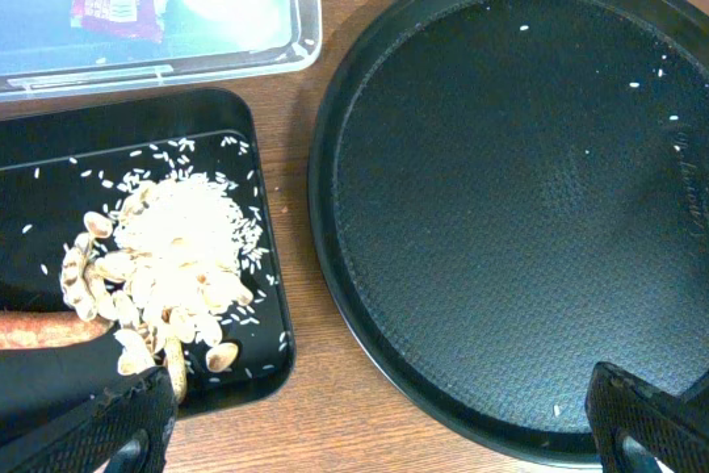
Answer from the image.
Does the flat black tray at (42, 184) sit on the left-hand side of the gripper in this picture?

Yes.

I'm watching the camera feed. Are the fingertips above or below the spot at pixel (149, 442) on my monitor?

Above.

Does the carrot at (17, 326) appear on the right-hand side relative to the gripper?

No.

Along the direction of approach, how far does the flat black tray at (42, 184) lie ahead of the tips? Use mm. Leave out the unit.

189

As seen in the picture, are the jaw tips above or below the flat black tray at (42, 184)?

Below.

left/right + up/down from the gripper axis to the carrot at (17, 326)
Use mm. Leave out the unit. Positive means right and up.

-206, -77

